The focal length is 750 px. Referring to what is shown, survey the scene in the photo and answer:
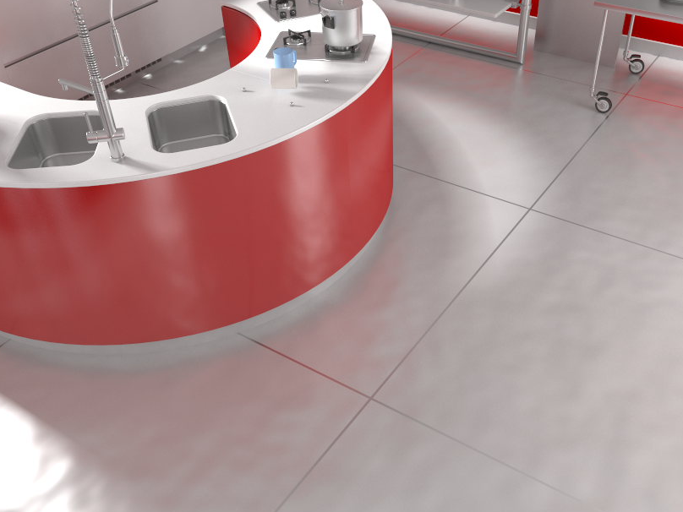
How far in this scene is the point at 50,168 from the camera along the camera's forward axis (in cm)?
268

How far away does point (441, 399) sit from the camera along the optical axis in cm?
290

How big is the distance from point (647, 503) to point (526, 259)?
1338mm

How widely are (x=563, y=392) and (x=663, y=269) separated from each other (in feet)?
3.11

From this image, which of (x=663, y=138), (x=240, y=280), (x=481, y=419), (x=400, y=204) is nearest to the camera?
(x=481, y=419)

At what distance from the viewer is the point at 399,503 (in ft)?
8.37

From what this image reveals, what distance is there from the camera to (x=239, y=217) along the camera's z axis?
287 centimetres

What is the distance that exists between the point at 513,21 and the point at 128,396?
4.20m

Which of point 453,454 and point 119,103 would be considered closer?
point 453,454

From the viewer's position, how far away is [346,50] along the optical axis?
3.33m

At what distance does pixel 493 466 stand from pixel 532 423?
255mm

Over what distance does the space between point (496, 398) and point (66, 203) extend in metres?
1.74

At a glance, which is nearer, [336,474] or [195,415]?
[336,474]

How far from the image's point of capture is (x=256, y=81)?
3152 mm

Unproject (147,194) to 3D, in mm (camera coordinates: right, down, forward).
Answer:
(-682, -215, 2672)

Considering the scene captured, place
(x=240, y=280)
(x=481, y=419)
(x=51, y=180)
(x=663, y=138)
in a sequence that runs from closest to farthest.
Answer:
(x=51, y=180), (x=481, y=419), (x=240, y=280), (x=663, y=138)

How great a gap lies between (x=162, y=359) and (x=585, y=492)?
1.74 meters

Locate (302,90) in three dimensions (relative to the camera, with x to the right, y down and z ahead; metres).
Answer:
(-0.16, -0.67, 3.07)

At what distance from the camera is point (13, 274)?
2907 millimetres

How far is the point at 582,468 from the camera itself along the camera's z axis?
8.58 ft

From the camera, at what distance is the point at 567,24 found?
512 centimetres

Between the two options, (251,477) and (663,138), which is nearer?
(251,477)

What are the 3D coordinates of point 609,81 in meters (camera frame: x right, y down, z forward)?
(1.78, -1.16, 4.93)
